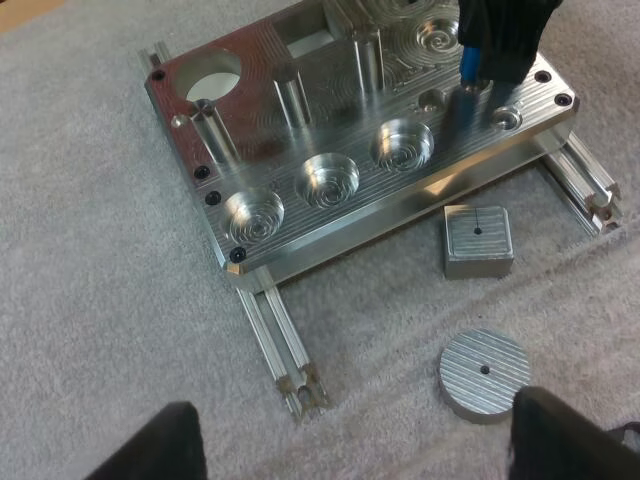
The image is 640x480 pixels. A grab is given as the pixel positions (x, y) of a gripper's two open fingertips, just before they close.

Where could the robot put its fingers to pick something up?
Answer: [[426, 279], [513, 215]]

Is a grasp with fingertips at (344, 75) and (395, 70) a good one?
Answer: Yes

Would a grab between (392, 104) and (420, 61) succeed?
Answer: No

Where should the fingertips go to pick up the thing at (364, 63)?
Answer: [[340, 74], [399, 65]]

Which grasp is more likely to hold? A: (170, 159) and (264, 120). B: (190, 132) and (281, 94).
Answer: A

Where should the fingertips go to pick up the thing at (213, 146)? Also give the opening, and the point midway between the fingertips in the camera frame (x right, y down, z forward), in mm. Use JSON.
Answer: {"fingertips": [[189, 152], [244, 126]], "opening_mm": 38, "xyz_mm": [-73, -71, 387]}

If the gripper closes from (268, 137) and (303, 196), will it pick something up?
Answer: No

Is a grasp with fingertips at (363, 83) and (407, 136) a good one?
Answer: No

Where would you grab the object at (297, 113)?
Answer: [[266, 114], [323, 97]]

